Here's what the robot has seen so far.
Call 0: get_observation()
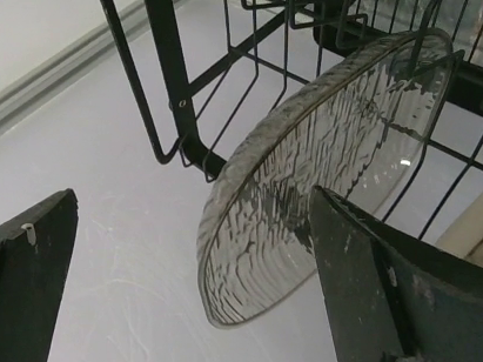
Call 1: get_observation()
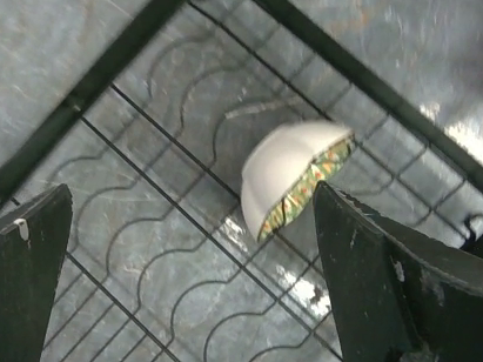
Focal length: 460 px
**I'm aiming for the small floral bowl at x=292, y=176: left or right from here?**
Right.

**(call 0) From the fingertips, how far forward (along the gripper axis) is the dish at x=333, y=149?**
~5.0 cm.

